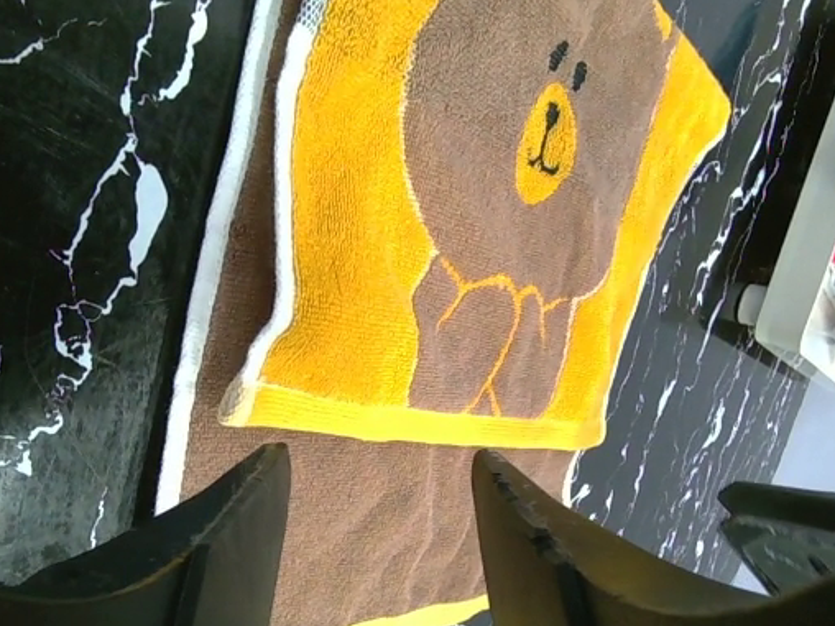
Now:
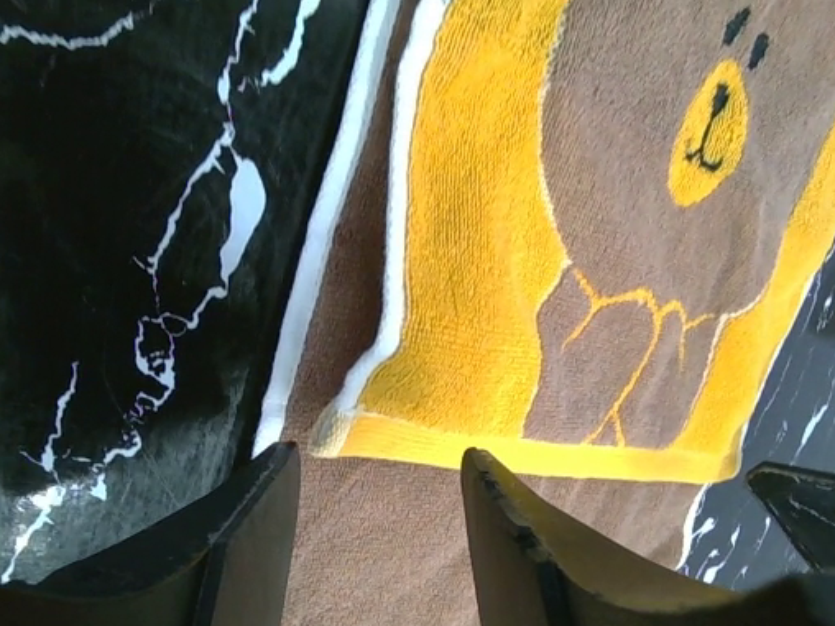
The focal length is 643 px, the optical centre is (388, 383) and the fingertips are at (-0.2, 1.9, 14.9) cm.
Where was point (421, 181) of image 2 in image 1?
[303, 181]
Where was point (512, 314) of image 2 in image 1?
[389, 294]
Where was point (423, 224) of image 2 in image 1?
[306, 217]
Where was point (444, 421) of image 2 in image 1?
[337, 390]
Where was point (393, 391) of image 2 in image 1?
[291, 363]
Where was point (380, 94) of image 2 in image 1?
[263, 108]
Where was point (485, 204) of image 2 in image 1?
[359, 201]
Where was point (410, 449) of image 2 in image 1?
[309, 419]
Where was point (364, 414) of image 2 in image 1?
[266, 386]
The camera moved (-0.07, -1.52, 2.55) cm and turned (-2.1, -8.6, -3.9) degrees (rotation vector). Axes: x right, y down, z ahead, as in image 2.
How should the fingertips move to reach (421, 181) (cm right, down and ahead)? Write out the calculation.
Match in image 1: (303, 181)
Lens distortion: small
Corrected for the turn = (303, 181) rotated by (2.1, 8.6, 3.9) degrees = (414, 154)
Disparity in y = 154 - 181 = -27 px
Pixels from centre = 154 - 383 = -229 px
Depth = (focal length · move down - pixels from centre · move ahead) / disparity = (643 · (-1.52) - (-229) · 2.55) / (-27) = (-977.36 - (-583.95)) / (-27) = -393.41 / (-27) = 14.6 cm
Right of the camera = (x - centre x) · depth / focal length = (421 - 388) · 14.6 / 643 = 0.7 cm
Down from the camera = (y - centre y) · depth / focal length = (181 - 383) · 14.6 / 643 = -4.6 cm
From the fingertips = (right, down, depth) - fingertips = (0.7, -4.6, 14.6) - (-0.2, 1.9, 14.9) = (0.9, -6.5, -0.3) cm
If I closed now, would that point be between the fingertips? no
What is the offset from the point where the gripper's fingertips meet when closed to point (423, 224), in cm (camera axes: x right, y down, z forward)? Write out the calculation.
Match in image 1: (306, 217)
Lens distortion: small
Corrected for the turn = (306, 217) rotated by (2.1, 8.6, 3.9) degrees = (415, 191)
Disparity in y = 191 - 224 = -33 px
Pixels from centre = 191 - 383 = -192 px
Depth = (focal length · move down - pixels from centre · move ahead) / disparity = (643 · (-1.52) - (-192) · 2.55) / (-33) = (-977.36 - (-489.6)) / (-33) = -487.76 / (-33) = 14.8 cm
Right of the camera = (x - centre x) · depth / focal length = (423 - 388) · 14.8 / 643 = 0.8 cm
Down from the camera = (y - centre y) · depth / focal length = (224 - 383) · 14.8 / 643 = -3.7 cm
From the fingertips = (right, down, depth) - fingertips = (0.8, -3.7, 14.8) - (-0.2, 1.9, 14.9) = (1.0, -5.6, -0.1) cm
If I closed now, would that point be between the fingertips? no
